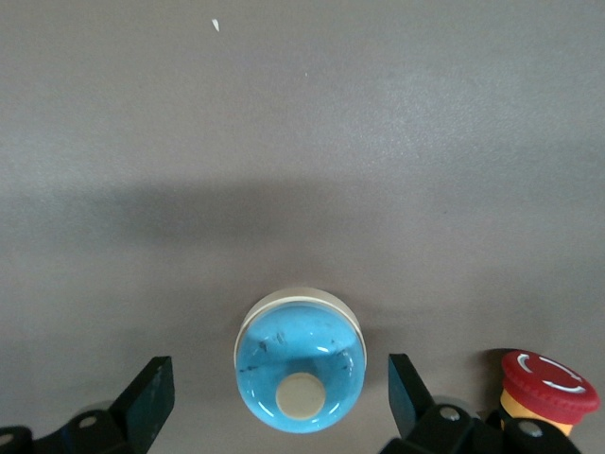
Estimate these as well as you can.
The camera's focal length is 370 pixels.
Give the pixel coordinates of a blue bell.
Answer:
x=301, y=359
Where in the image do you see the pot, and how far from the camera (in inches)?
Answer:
This image doesn't seem to have a pot in it.
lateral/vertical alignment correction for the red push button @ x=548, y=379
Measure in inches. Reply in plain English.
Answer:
Shift 4.7 inches to the right and 0.3 inches down.
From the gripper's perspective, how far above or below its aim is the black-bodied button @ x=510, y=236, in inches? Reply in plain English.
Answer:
The camera can't see the black-bodied button from here.
